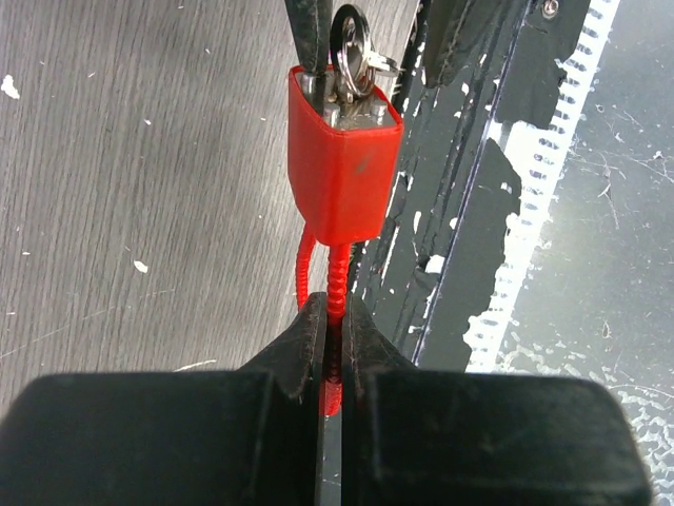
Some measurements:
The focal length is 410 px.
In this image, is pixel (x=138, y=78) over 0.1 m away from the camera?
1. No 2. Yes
2
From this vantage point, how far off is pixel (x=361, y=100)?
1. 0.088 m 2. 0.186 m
1
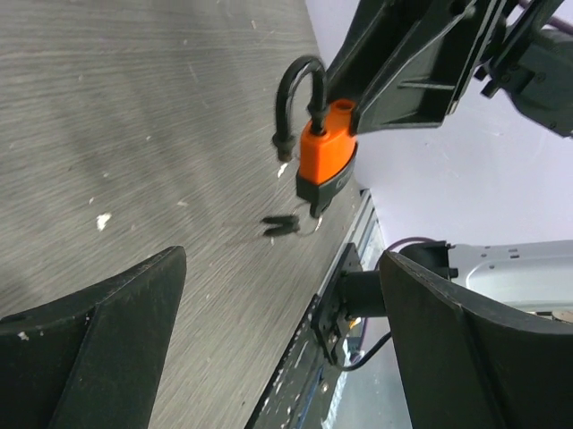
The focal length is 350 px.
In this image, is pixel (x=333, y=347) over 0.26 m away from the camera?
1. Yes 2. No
1
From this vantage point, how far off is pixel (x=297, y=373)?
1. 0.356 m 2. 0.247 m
1
